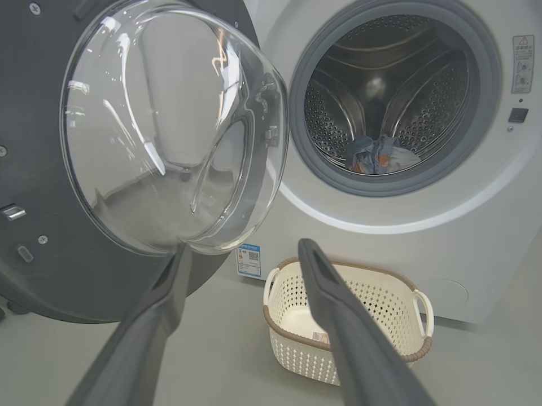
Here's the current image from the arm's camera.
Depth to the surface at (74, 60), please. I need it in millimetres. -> The camera is 195 millimetres from the surface at (74, 60).
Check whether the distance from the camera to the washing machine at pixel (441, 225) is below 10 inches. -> No
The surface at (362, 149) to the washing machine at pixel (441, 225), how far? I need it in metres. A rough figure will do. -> It's about 0.22 metres.
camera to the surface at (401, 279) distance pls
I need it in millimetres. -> About 619 millimetres from the camera.
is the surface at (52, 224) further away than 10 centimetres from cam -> Yes
